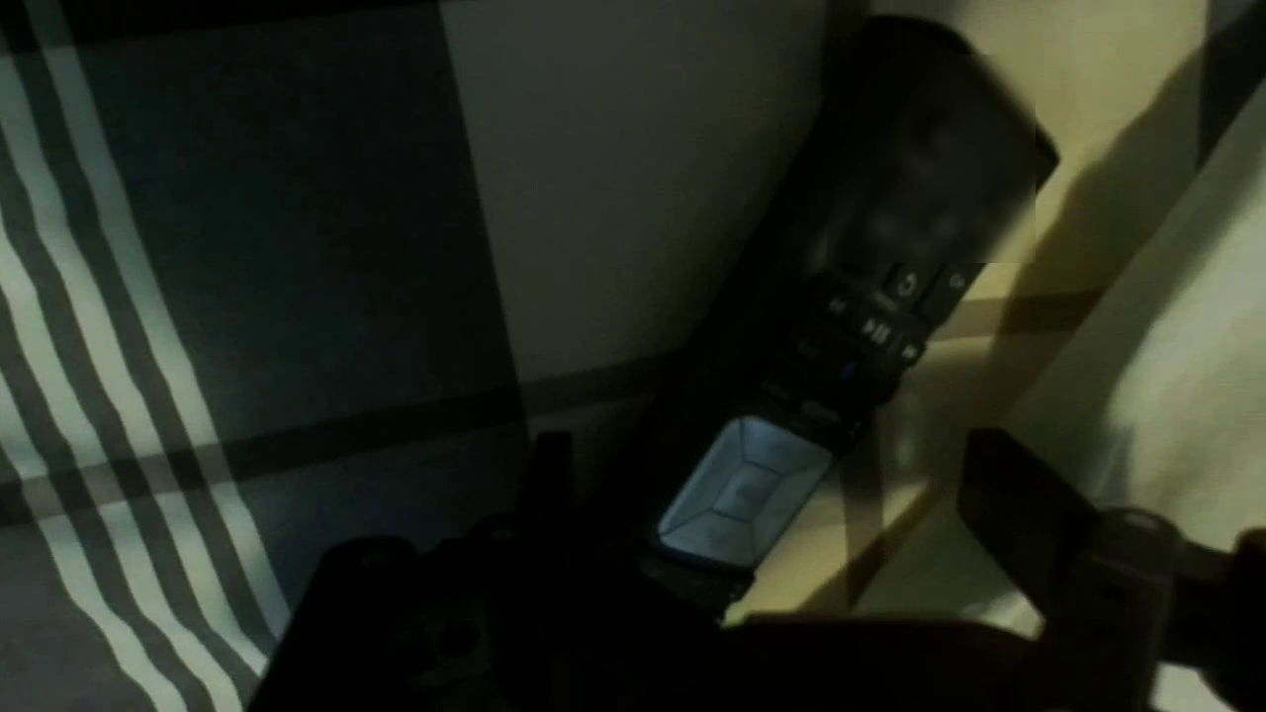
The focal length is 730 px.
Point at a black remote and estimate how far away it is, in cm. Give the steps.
Position in the image: (925, 161)
Edges: (638, 547), (982, 63)
Span in the image = sqrt((982 - 638)**2 + (547 - 63)**2) = 594 px
True span ~ 11.0 cm
Depth = focal length * true span / span in the image = 730 * 11.0 / 594 = 13.5 cm
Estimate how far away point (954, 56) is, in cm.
12.6
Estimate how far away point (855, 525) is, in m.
0.176
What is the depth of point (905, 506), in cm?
17.6
